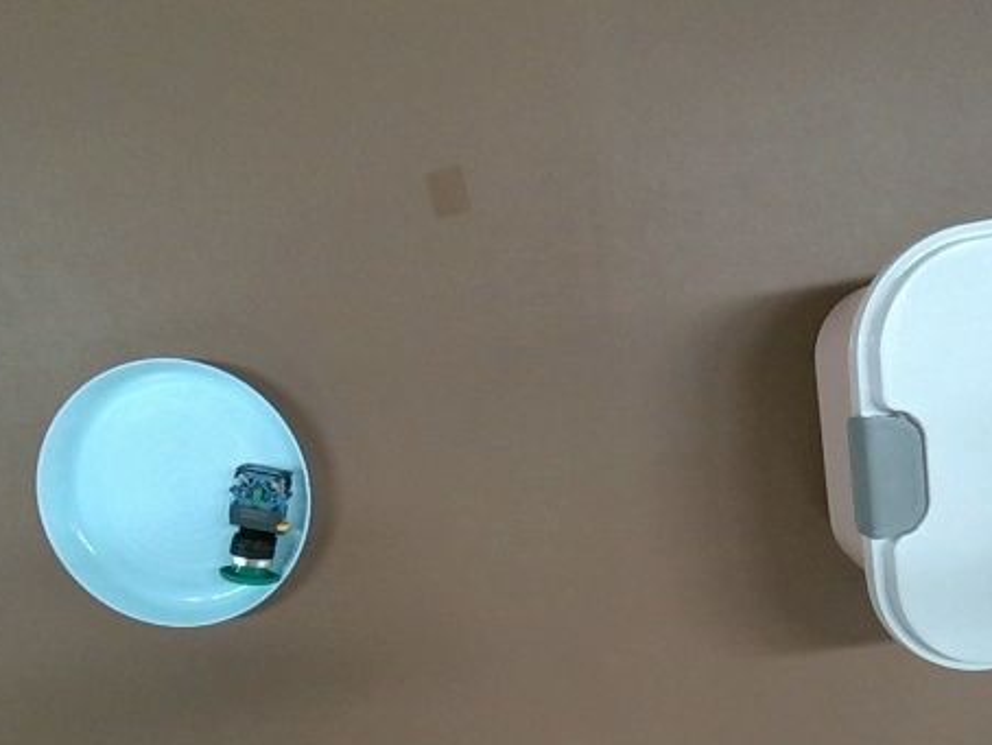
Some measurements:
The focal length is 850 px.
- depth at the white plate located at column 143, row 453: 22.9 inches.
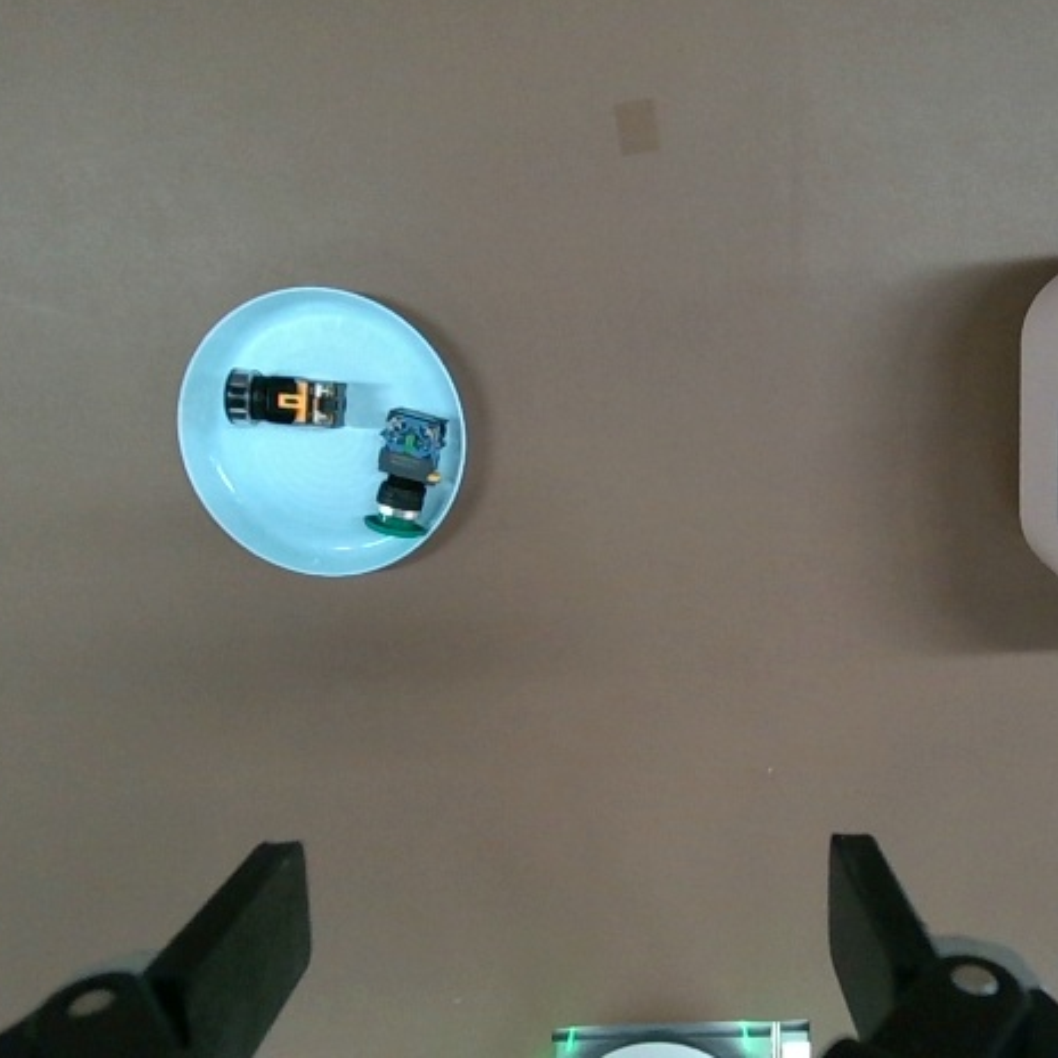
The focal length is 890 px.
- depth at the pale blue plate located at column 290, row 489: 23.0 inches.
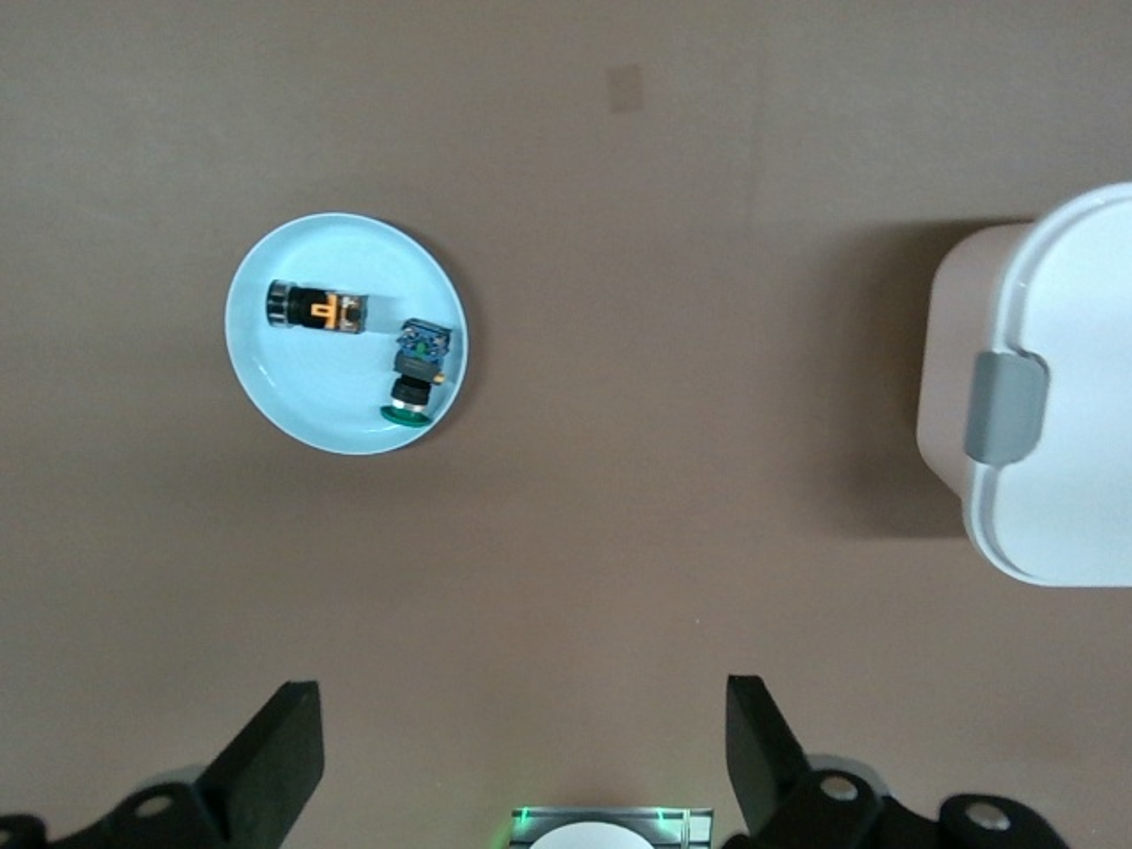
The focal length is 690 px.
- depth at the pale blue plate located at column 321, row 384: 21.5 inches.
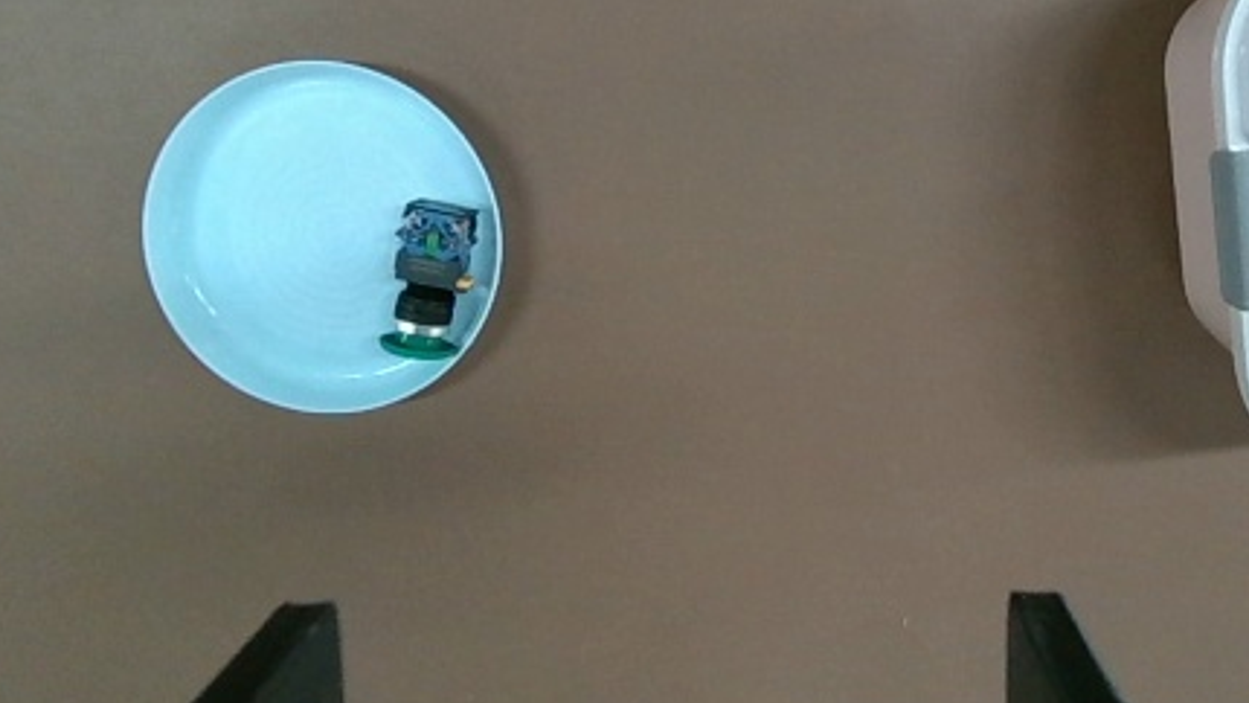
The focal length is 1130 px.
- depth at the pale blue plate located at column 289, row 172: 23.2 inches.
